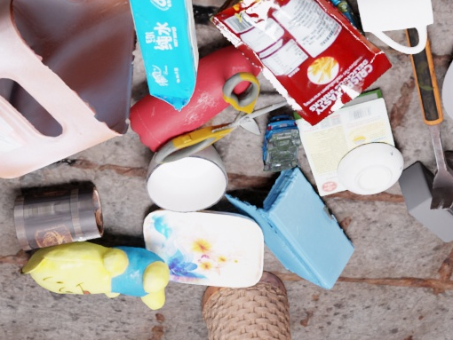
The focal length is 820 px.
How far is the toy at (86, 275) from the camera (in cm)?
124.9
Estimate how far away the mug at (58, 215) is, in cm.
119.7
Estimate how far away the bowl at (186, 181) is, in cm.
117.1
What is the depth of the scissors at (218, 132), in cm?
108.5
